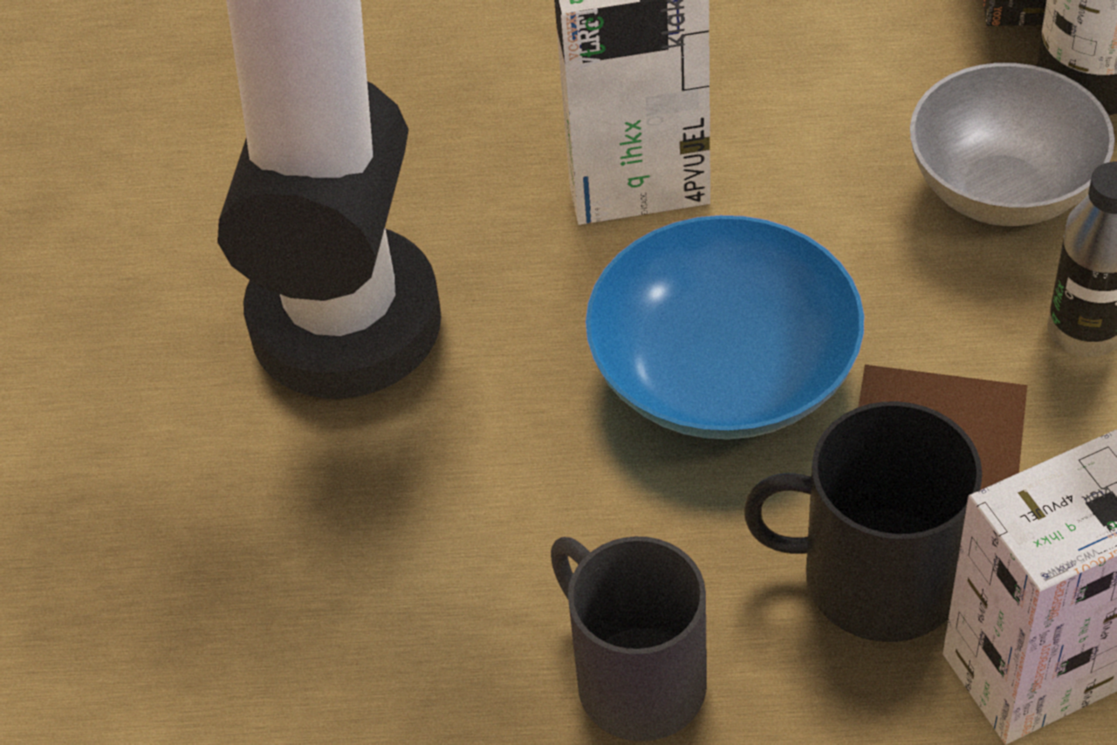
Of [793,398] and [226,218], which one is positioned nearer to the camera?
[226,218]

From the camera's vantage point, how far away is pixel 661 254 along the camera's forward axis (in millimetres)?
1344

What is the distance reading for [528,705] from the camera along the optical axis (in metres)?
1.183

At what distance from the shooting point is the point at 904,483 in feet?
4.004

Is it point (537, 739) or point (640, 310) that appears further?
point (640, 310)

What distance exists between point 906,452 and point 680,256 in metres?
0.228

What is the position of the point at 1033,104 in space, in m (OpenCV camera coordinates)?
(0.321, -0.181, 1.410)

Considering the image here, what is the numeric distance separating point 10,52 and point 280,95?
479 millimetres

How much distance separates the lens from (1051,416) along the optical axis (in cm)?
128.4

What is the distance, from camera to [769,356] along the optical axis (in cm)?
132.2

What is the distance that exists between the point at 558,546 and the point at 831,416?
229 millimetres

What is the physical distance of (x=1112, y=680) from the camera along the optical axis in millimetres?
1151

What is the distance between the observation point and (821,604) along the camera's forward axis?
1203 mm

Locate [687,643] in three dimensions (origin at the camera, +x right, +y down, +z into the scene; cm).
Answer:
(6.8, 14.3, 110.2)

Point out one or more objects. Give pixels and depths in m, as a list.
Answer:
- bowl [724, 325]: 1.339 m

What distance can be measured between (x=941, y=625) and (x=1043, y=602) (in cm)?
16.8

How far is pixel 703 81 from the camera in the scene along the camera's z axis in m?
1.319

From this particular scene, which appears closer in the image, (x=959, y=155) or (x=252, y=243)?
(x=252, y=243)
